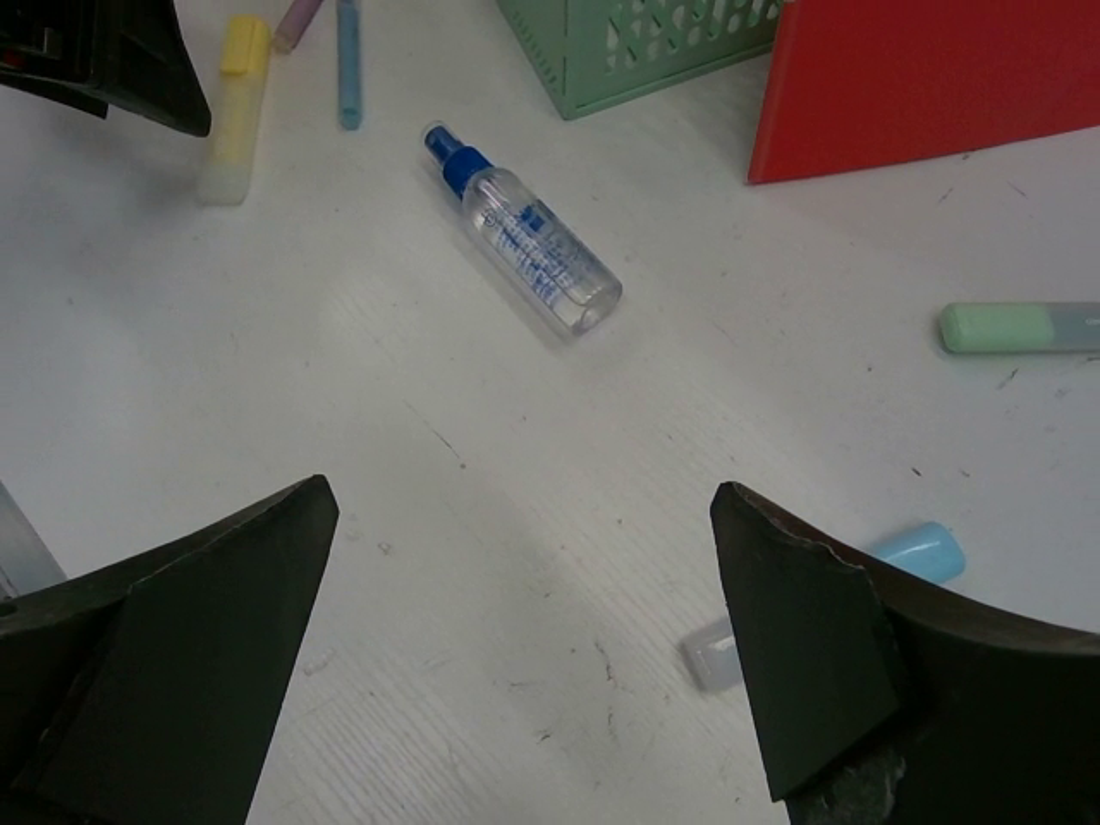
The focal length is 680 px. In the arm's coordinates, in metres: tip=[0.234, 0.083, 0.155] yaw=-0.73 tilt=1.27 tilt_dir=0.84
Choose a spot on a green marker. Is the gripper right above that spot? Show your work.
Green marker: at (1014, 329)
Going straight down, the gripper lands at: (529, 588)
Gap right in the picture ≈ 0.219 m
Gap up in the picture ≈ 0.114 m
Picture right, in the arm's axes = (cos(yaw), sin(yaw)) = (cos(-0.73), sin(-0.73)) = (0.745, -0.667)
Picture up, in the arm's axes = (-sin(yaw), cos(yaw)) = (0.667, 0.745)
Move = gap right × picture right + gap up × picture up = 0.219 × (0.745, -0.667) + 0.114 × (0.667, 0.745) = (0.239, -0.061) m
Goal = tip + move = (0.234, 0.083) + (0.239, -0.061) = (0.473, 0.022) m
Distance to move = √(0.239² + (-0.061)²) = 0.247 m
Lined up (within 0.02 m)? 0.247 ≥ 0.02, so no
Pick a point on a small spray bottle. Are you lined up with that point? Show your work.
Small spray bottle: at (525, 234)
Going straight down, the gripper lands at: (529, 588)
Gap right in the picture ≈ -0.006 m
Gap up in the picture ≈ 0.156 m
Picture right, in the arm's axes = (cos(yaw), sin(yaw)) = (cos(-0.73), sin(-0.73)) = (0.745, -0.667)
Picture up, in the arm's axes = (-sin(yaw), cos(yaw)) = (0.667, 0.745)
Move = gap right × picture right + gap up × picture up = -0.006 × (0.745, -0.667) + 0.156 × (0.667, 0.745) = (0.100, 0.120) m
Goal = tip + move = (0.234, 0.083) + (0.100, 0.120) = (0.334, 0.203) m
Distance to move = √(0.100² + 0.120²) = 0.156 m
Lined up (within 0.02 m)? 0.156 ≥ 0.02, so no
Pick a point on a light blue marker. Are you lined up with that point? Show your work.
Light blue marker: at (913, 550)
Going straight down, the gripper lands at: (529, 588)
Gap right in the picture ≈ 0.154 m
Gap up in the picture ≈ 0.013 m
Picture right, in the arm's axes = (cos(yaw), sin(yaw)) = (cos(-0.73), sin(-0.73)) = (0.745, -0.667)
Picture up, in the arm's axes = (-sin(yaw), cos(yaw)) = (0.667, 0.745)
Move = gap right × picture right + gap up × picture up = 0.154 × (0.745, -0.667) + 0.013 × (0.667, 0.745) = (0.123, -0.093) m
Goal = tip + move = (0.234, 0.083) + (0.123, -0.093) = (0.357, -0.010) m
Distance to move = √(0.123² + (-0.093)²) = 0.154 m
Lined up (within 0.02 m)? 0.154 ≥ 0.02, so no
